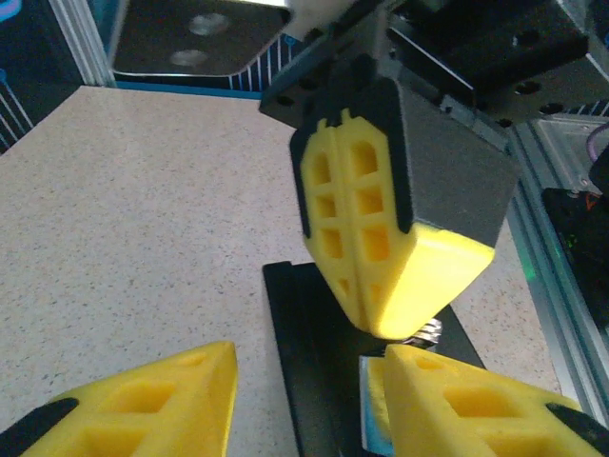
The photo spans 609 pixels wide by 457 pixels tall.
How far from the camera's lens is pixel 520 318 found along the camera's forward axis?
0.36m

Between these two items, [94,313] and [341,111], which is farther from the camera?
[94,313]

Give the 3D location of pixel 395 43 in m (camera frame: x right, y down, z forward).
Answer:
(0.025, -0.050, 0.099)

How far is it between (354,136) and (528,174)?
51.7 centimetres

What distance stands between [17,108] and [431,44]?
691 mm

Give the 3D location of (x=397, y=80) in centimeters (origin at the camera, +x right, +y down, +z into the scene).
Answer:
(2.3, -3.6, 9.1)

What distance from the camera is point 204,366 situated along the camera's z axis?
76 millimetres

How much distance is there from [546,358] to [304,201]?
0.33m

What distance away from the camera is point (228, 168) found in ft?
1.70

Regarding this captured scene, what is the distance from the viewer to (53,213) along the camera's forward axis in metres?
0.45

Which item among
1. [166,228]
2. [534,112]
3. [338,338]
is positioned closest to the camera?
[534,112]

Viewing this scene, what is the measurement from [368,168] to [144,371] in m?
0.08

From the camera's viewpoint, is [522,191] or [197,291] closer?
[197,291]

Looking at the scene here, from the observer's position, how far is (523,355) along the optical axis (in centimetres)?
33.7

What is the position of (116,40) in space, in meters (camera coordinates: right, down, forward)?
(-0.046, -0.046, 0.090)

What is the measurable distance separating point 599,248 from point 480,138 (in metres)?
0.40

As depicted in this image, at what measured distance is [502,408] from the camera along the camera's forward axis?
0.214ft

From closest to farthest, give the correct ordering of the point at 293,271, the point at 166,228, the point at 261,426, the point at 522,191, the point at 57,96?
the point at 293,271 < the point at 261,426 < the point at 166,228 < the point at 522,191 < the point at 57,96

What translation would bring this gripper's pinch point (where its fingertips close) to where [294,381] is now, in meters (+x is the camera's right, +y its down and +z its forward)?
(-0.005, 0.027, 0.055)

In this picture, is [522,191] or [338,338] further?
[522,191]

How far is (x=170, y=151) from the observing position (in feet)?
1.78

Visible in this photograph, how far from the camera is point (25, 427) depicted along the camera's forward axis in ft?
0.18

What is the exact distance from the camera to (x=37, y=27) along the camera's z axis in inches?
23.43

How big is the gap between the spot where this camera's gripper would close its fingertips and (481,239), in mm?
58

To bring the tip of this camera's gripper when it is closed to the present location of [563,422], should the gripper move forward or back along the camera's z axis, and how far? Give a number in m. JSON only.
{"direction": "back", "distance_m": 0.036}

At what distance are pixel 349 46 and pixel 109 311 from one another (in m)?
0.36

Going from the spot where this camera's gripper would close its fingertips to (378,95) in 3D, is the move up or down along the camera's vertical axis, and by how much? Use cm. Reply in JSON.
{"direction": "up", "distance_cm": 6.8}
